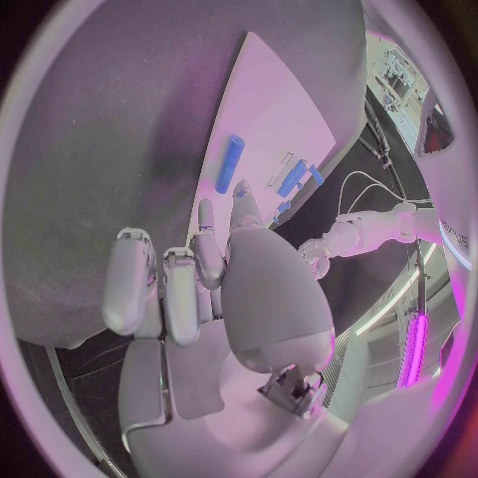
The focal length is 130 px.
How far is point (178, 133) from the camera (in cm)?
7.9
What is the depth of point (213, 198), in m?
0.160
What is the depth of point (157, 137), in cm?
7.1
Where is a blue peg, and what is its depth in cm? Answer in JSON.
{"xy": [230, 164], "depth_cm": 11.1}
